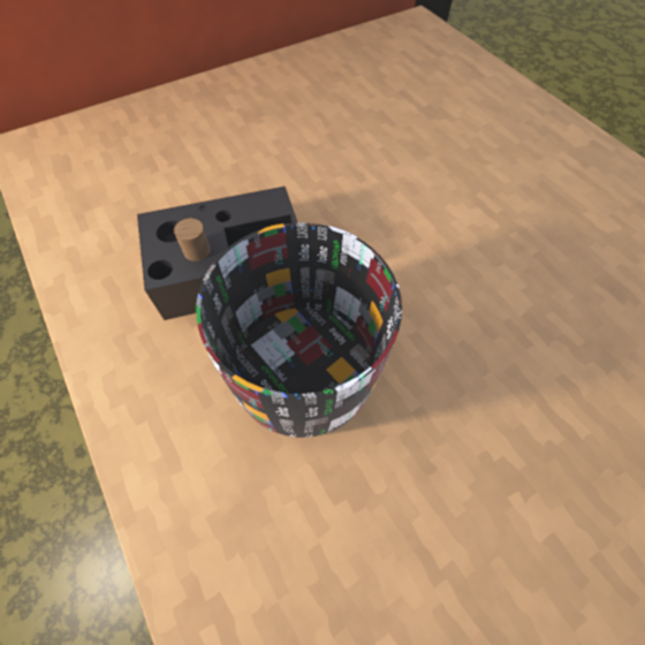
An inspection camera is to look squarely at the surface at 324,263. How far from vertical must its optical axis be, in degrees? 89°.
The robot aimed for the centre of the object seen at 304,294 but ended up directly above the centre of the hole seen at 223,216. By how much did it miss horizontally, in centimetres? 21 cm.
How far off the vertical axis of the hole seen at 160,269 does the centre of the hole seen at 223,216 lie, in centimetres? 11 cm.
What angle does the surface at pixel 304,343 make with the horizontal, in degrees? 0°.
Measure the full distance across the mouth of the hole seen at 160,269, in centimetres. 3 cm.
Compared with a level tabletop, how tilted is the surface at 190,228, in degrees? 0°.
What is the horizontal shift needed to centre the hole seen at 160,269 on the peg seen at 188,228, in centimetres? 5 cm.
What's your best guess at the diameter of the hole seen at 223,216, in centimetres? 2 cm.
